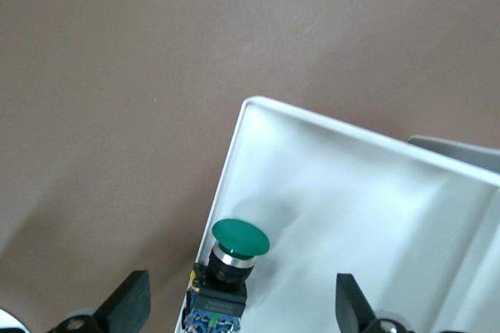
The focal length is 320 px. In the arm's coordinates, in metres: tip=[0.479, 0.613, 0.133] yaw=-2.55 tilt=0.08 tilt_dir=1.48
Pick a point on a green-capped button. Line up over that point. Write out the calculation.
Green-capped button: pixel (240, 237)
Where the gripper would land: (251, 250)
Error right in the picture ≈ -0.007 m
Error up in the picture ≈ 0.006 m
Picture right, in the arm's axes = (cos(yaw), sin(yaw)) = (cos(-2.55), sin(-2.55)) = (-0.830, -0.558)
Picture up, in the arm's axes = (-sin(yaw), cos(yaw)) = (0.558, -0.830)
Move = error right · picture right + error up · picture up = -0.007 · (-0.830, -0.558) + 0.006 · (0.558, -0.830) = (0.009, -0.001) m
New position = tip + move = (0.479, 0.613) + (0.009, -0.001) = (0.488, 0.612) m
Length of the move = √(0.009² + (-0.001)²) = 0.009 m
Lined up before the move (within 0.02 m)? 0.009 < 0.02, so yes
